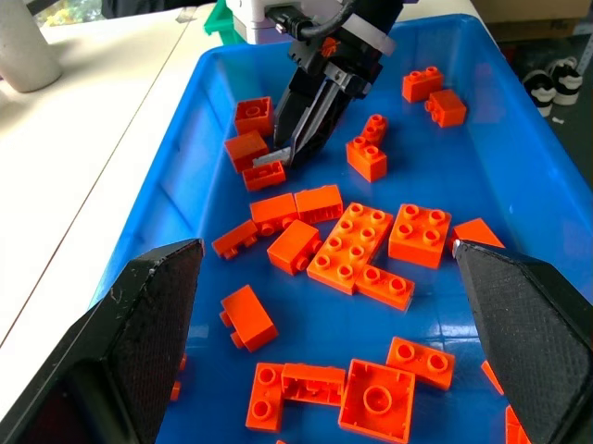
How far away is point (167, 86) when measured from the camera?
1.362 feet

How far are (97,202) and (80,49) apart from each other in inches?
14.32

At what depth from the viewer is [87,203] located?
0.296 metres

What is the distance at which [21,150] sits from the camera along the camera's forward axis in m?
0.368

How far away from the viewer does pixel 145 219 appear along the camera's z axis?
0.643 ft

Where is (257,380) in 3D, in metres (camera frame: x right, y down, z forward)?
(-0.019, 0.075, 0.175)

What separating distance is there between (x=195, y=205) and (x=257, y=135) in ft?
0.263

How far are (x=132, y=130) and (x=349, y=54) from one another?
0.236 meters

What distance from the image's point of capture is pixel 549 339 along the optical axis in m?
0.062

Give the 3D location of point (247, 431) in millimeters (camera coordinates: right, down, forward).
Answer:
(-23, 97, 170)

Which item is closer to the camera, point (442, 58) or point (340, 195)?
point (340, 195)

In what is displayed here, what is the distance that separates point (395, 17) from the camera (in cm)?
23.8

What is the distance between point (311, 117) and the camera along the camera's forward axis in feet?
0.844

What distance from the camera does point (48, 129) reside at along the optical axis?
390 mm

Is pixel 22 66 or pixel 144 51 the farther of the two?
pixel 144 51

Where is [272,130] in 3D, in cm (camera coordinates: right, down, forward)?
(-2.0, -7.9, 30.7)

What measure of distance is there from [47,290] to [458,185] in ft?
0.941

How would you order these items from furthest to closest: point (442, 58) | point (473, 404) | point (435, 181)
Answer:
point (442, 58) > point (435, 181) > point (473, 404)

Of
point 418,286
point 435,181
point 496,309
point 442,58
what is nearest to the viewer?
point 496,309

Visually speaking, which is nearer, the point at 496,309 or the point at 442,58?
the point at 496,309

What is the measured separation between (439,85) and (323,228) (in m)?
0.178

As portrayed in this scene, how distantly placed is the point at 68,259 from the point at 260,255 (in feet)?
0.470

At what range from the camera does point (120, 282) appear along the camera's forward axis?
68 mm
